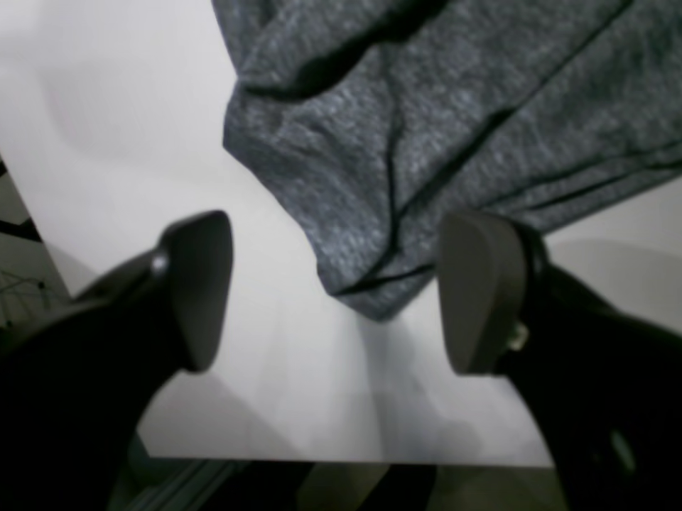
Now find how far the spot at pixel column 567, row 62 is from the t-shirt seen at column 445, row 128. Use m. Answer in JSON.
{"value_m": 0.041}
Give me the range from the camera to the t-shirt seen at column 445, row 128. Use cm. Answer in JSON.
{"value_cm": 14.3}
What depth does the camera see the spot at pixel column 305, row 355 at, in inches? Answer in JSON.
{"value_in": 8.5}
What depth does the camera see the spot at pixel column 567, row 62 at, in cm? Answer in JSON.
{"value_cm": 11.9}
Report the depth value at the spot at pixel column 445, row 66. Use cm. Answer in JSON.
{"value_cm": 13.7}
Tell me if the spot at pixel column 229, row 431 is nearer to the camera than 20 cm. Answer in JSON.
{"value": false}
